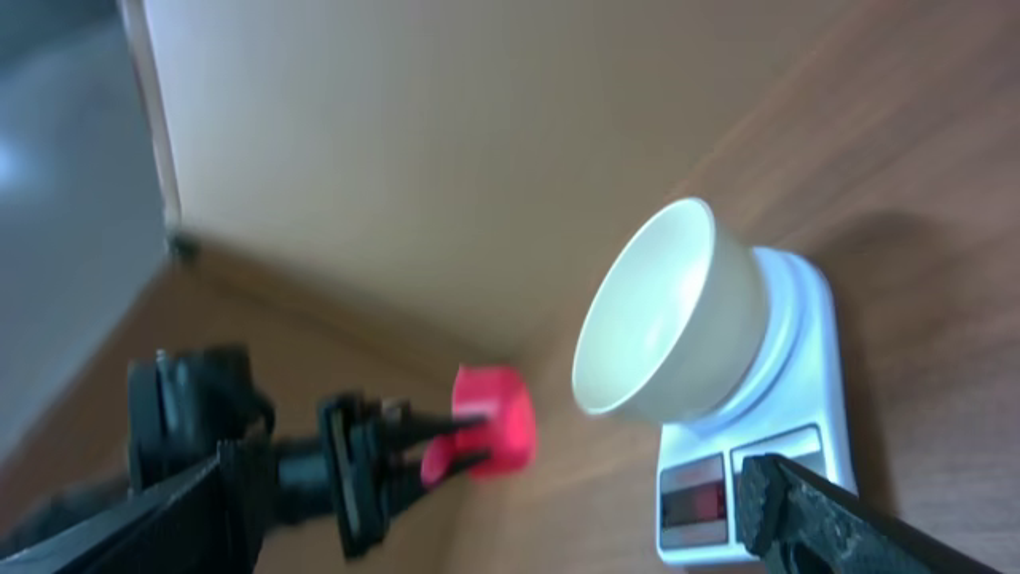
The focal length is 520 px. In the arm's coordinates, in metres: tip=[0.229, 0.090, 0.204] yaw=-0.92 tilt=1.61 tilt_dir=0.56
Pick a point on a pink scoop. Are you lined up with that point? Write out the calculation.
Pink scoop: at (490, 391)
Spot straight below the gripper: below the picture
Offset right in the picture ≈ -0.122 m
Offset up in the picture ≈ 0.254 m
Picture right, in the arm's axes = (cos(yaw), sin(yaw)) = (cos(-0.92), sin(-0.92)) = (0.606, -0.796)
Picture up, in the arm's axes = (-sin(yaw), cos(yaw)) = (0.796, 0.606)
Move = offset right · picture right + offset up · picture up = -0.122 · (0.606, -0.796) + 0.254 · (0.796, 0.606) = (0.128, 0.251) m
New position = tip + move = (0.229, 0.090) + (0.128, 0.251) = (0.357, 0.341) m
Distance to move = √(0.128² + 0.251²) = 0.282 m
Lined up (within 0.02 m)? 0.282 ≥ 0.02, so no
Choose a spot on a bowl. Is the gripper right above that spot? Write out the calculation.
Bowl: at (657, 332)
Spot straight below the gripper: below the picture
Offset right in the picture ≈ -0.044 m
Offset up in the picture ≈ 0.322 m
Picture right, in the arm's axes = (cos(yaw), sin(yaw)) = (cos(-0.92), sin(-0.92)) = (0.606, -0.796)
Picture up, in the arm's axes = (-sin(yaw), cos(yaw)) = (0.796, 0.606)
Move = offset right · picture right + offset up · picture up = -0.044 · (0.606, -0.796) + 0.322 · (0.796, 0.606) = (0.230, 0.230) m
New position = tip + move = (0.229, 0.090) + (0.230, 0.230) = (0.459, 0.320) m
Distance to move = √(0.230² + 0.230²) = 0.325 m
Lined up (within 0.02 m)? 0.325 ≥ 0.02, so no
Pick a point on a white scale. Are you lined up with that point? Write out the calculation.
White scale: at (781, 416)
Spot straight below the gripper: below the picture
Offset right in the picture ≈ -0.022 m
Offset up in the picture ≈ 0.185 m
Picture right, in the arm's axes = (cos(yaw), sin(yaw)) = (cos(-0.92), sin(-0.92)) = (0.606, -0.796)
Picture up, in the arm's axes = (-sin(yaw), cos(yaw)) = (0.796, 0.606)
Move = offset right · picture right + offset up · picture up = -0.022 · (0.606, -0.796) + 0.185 · (0.796, 0.606) = (0.134, 0.130) m
New position = tip + move = (0.229, 0.090) + (0.134, 0.130) = (0.363, 0.220) m
Distance to move = √(0.134² + 0.130²) = 0.187 m
Lined up (within 0.02 m)? 0.187 ≥ 0.02, so no
